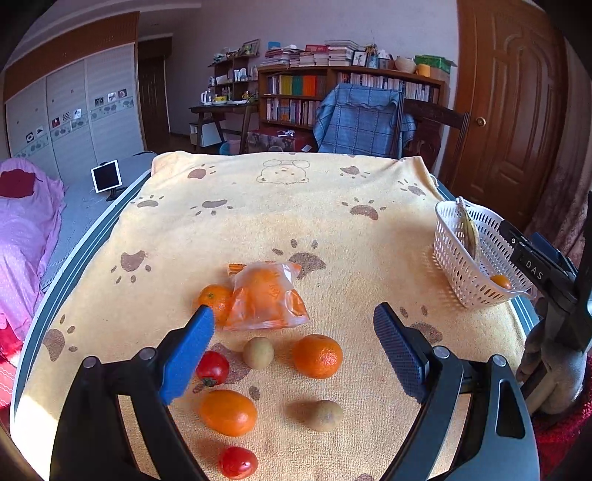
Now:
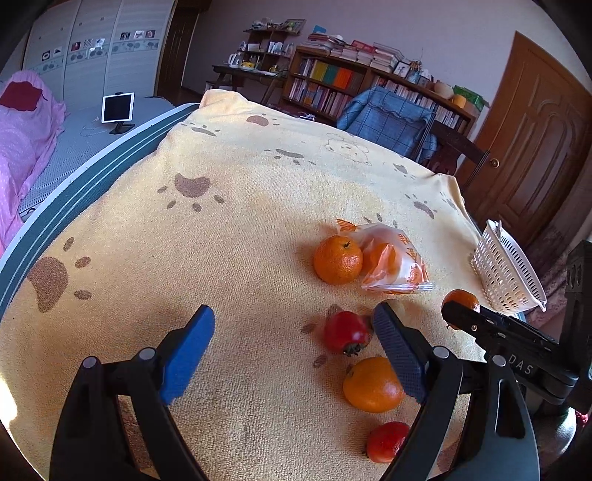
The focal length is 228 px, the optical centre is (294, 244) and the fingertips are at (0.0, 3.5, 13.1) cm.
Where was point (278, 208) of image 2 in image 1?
[189, 265]
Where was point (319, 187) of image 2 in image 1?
[229, 232]
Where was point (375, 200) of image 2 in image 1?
[292, 225]
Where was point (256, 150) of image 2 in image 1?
[183, 211]
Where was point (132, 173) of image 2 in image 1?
[94, 261]
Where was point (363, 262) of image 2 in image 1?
[228, 307]
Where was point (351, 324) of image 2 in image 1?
[211, 362]
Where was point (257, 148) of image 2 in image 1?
[185, 208]
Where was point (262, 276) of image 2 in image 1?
[167, 325]
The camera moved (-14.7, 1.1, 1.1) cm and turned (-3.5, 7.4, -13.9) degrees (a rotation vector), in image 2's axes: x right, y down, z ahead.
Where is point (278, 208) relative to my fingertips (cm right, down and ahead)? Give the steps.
Same point in image 1: (189, 265)
Lens distortion: too large to triangulate
Estimated depth ≈ 23.1 cm
Right of the camera = (x - centre x) × depth / focal length = (278 - 294) × 23.1 / 228 = -1.6 cm
Down from the camera = (y - centre y) × depth / focal length = (208 - 244) × 23.1 / 228 = -3.6 cm
From the fingertips = (right, down, depth) - fingertips = (-1.6, -3.6, 23.1) - (0.0, 3.5, 13.1) = (-1.6, -7.1, 10.0) cm
Is that point where the fingertips would close? no
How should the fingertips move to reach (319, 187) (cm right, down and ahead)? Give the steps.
Same point in image 1: (229, 232)
Lens distortion: small
With the camera's turn undone = (229, 232) rotated by (3.5, -7.4, 13.9) degrees = (202, 197)
Disparity in x = 202 - 319 = -117 px
Pixels from centre = 202 - 294 = -92 px
Depth = (focal length × move right - pixels from centre × move ahead) / disparity = (228 × (-14.7) - (-92) × 1.1) / (-117) = (-3351.6 - (-101.2)) / (-117) = -3250.4 / (-117) = 27.8 cm
Right of the camera ≈ 3.2 cm
Down from the camera ≈ -7.1 cm
From the fingertips = (right, down, depth) - fingertips = (3.2, -7.1, 27.8) - (0.0, 3.5, 13.1) = (3.2, -10.6, 14.7) cm
Is that point where the fingertips would close? no
